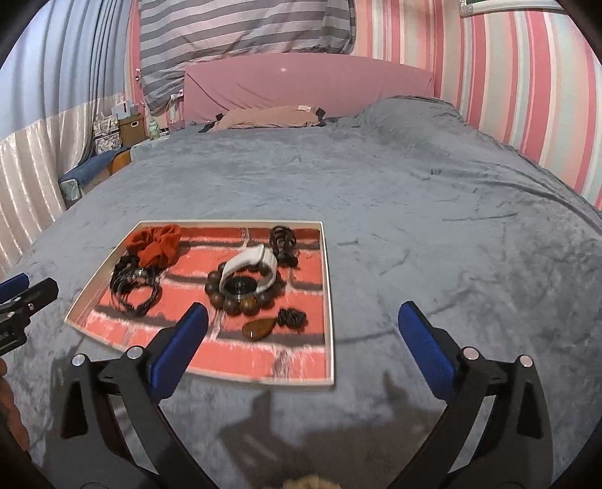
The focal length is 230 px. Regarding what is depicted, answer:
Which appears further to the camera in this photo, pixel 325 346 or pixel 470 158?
pixel 470 158

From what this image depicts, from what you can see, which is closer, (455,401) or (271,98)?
(455,401)

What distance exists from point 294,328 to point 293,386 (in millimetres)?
80

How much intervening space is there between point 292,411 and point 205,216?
0.378 m

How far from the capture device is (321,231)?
0.331 metres

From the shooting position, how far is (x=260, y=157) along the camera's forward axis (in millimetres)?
724

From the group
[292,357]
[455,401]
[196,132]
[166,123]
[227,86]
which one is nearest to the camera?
[455,401]

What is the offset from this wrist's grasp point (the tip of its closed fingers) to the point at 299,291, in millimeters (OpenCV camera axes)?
(-3, 27, 151)

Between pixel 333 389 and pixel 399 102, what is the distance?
1.617 metres

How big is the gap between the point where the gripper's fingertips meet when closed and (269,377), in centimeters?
11.5

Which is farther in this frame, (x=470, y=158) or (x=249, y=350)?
(x=470, y=158)

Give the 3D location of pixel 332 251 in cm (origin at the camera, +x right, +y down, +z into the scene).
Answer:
(4.7, 1.9, 34.7)

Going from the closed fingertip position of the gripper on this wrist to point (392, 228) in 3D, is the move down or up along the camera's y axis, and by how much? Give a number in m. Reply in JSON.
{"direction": "up", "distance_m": 0.057}

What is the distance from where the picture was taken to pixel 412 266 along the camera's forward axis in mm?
315

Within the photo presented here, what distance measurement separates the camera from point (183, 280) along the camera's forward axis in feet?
0.945

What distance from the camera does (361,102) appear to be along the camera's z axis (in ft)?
4.741

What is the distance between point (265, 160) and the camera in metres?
0.701

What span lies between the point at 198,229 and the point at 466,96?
171.7cm

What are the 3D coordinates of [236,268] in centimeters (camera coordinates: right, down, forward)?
(-6.9, 3.1, 24.1)

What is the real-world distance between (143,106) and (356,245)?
7.467 feet

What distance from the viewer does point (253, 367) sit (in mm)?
197

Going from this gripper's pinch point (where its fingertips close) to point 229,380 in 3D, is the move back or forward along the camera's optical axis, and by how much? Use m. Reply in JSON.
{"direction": "forward", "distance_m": 0.028}

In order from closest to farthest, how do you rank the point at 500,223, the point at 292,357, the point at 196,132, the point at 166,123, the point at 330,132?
the point at 292,357
the point at 500,223
the point at 330,132
the point at 196,132
the point at 166,123

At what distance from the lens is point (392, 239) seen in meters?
0.370

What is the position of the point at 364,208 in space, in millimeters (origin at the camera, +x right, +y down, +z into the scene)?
(130, -63, 460)

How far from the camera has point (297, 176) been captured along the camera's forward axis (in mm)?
591

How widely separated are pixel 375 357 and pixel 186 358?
0.618ft
